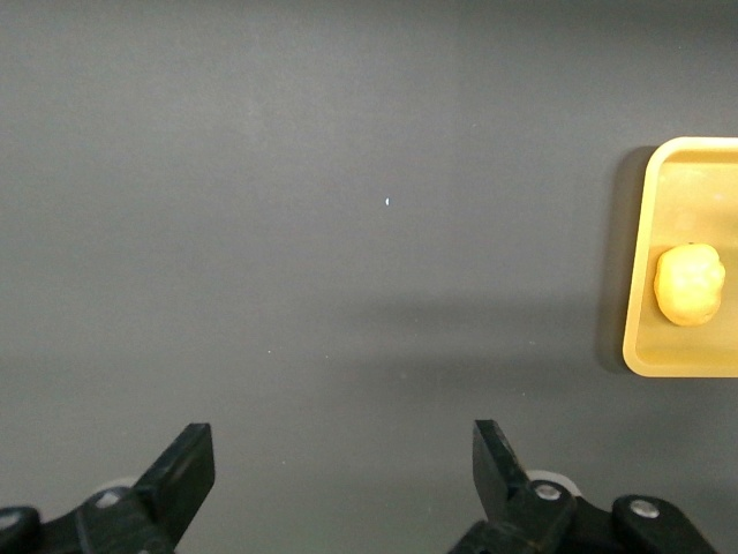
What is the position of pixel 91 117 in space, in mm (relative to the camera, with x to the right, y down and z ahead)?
(-296, -174, 466)

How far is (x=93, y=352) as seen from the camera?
1.691ft

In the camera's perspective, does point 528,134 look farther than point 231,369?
No

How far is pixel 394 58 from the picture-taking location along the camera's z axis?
0.46 metres

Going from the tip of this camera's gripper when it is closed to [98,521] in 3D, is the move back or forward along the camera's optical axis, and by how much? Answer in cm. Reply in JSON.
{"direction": "back", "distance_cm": 6.8}

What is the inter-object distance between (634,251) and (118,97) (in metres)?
0.59

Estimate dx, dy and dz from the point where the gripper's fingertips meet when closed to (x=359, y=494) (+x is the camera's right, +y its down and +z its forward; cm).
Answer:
(-0.6, 20.4, 39.3)

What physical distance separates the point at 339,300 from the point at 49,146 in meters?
0.35

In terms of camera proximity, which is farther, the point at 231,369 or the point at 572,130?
the point at 231,369

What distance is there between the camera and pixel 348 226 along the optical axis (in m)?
0.49

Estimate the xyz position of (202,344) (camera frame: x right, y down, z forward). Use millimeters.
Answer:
(-197, 72, 516)

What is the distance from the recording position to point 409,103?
47.0 centimetres

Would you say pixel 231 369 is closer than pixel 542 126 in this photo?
No

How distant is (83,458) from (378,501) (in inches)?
14.41

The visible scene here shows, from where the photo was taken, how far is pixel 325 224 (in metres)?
0.49

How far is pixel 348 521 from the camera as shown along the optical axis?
1.849ft

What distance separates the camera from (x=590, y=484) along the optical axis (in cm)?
56.1

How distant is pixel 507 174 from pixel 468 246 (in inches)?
3.46

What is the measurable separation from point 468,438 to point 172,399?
0.36m

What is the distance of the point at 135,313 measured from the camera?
0.51m

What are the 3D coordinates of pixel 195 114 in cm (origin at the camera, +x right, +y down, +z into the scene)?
(-18.7, -17.6, 46.8)

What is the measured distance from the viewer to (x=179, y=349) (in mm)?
517

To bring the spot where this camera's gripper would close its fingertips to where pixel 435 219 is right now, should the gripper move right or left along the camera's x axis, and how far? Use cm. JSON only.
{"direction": "right", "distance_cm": 7.9}

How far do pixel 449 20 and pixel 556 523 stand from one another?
0.48 meters

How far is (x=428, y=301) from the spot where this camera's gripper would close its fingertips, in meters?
0.36
